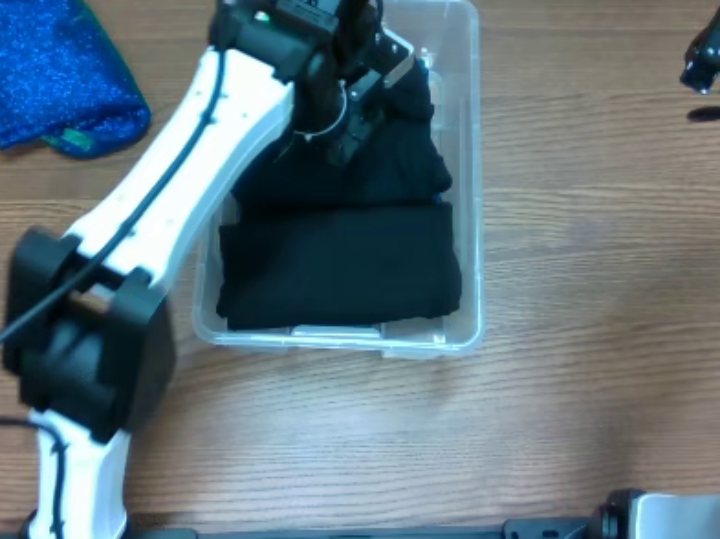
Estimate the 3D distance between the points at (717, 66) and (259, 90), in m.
0.308
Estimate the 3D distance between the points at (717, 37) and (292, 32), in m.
0.284
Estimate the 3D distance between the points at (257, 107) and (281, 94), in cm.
2.0
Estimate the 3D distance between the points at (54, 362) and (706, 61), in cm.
46.5
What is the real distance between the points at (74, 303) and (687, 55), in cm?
47.3
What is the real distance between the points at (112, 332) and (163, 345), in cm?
4.3
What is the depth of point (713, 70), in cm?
56.8
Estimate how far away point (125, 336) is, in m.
0.461
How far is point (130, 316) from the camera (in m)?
0.455
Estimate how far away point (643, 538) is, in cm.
65.6
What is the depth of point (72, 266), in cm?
50.0
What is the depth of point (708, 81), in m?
0.569
